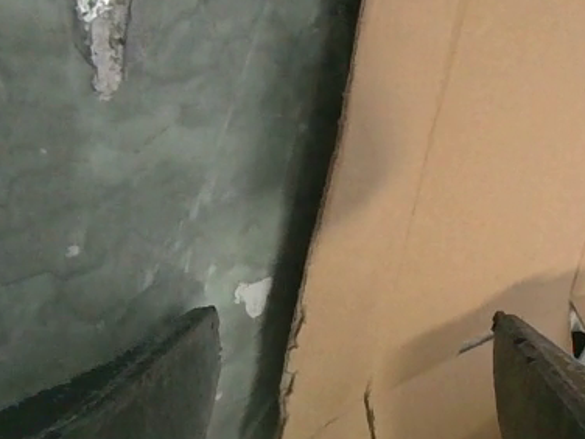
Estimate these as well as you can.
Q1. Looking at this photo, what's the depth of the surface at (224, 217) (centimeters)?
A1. The surface at (224, 217) sits about 15.4 centimeters away.

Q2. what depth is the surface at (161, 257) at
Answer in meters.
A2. Somewhere near 0.145 meters.

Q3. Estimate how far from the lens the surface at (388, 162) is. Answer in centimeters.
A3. I'd say 17.8 centimeters.

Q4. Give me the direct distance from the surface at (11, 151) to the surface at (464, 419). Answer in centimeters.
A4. Around 21.2 centimeters.

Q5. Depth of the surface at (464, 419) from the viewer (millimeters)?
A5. The depth is 267 millimeters.

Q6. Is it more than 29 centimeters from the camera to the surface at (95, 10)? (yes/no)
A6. No.

